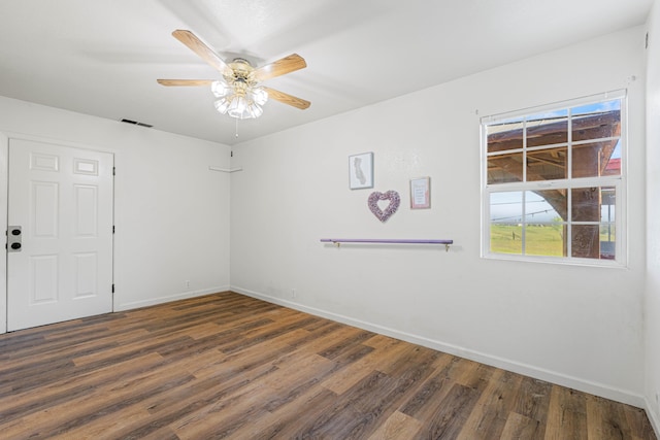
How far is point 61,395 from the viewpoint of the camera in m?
2.24

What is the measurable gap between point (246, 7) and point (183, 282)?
4.21 metres

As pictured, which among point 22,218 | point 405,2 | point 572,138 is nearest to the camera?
point 405,2

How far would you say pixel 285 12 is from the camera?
2.05 meters

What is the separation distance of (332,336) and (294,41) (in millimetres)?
2903

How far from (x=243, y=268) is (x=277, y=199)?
4.77ft

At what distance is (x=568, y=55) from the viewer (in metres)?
2.40

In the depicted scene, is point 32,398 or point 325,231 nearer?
point 32,398

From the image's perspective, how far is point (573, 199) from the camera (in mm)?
2461

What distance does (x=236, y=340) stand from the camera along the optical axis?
3.29 m

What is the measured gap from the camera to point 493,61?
2.62 metres

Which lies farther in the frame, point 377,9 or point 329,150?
point 329,150

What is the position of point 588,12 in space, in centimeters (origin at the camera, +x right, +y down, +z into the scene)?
(169, -136, 202)

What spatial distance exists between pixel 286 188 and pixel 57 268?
3.04m

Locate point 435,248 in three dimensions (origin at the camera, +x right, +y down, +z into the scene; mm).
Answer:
(1066, 291, 3104)

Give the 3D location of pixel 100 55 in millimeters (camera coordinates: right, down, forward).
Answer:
(-1896, -1363, 2543)

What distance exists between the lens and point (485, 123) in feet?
9.21

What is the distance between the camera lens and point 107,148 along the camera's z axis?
4.20 metres

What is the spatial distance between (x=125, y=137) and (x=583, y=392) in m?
5.76

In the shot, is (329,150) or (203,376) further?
(329,150)

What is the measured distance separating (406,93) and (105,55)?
277 cm

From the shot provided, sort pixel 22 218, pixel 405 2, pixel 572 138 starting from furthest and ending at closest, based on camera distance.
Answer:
pixel 22 218 > pixel 572 138 > pixel 405 2

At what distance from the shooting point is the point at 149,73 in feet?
9.39
